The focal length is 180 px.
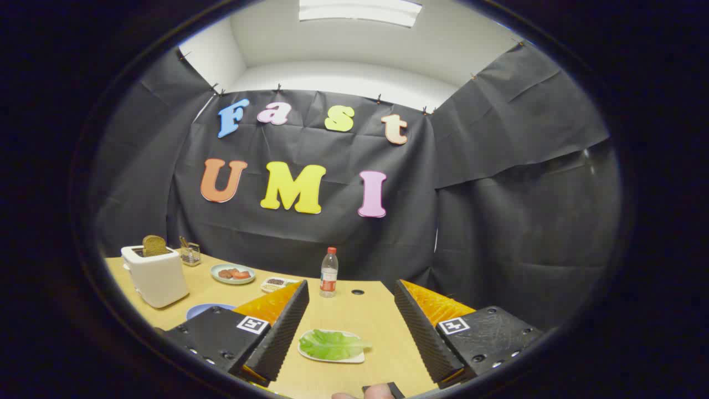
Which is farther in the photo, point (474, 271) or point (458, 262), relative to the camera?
point (458, 262)

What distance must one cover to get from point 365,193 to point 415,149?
1.633ft

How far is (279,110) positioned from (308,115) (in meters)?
0.23

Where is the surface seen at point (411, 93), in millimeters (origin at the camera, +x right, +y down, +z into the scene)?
(465, -1110, 1257)

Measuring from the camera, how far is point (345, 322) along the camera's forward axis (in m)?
0.41

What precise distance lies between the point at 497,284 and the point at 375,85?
177.2 cm

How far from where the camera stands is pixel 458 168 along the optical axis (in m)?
0.90

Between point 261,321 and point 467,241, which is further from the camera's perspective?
point 467,241

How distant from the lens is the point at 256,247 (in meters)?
0.86

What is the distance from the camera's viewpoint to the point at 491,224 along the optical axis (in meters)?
0.63

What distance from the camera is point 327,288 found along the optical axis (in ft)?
1.91

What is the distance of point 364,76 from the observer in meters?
1.23

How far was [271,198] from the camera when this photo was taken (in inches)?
36.88

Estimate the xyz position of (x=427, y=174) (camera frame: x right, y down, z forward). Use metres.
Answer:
(0.439, -0.209, 1.091)

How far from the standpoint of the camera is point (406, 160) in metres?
1.09

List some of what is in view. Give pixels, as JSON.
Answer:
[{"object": "small white tray", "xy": [357, 358]}, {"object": "green leaf", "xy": [332, 344]}]

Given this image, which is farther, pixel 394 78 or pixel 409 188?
pixel 394 78

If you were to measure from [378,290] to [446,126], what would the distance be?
47.21 inches
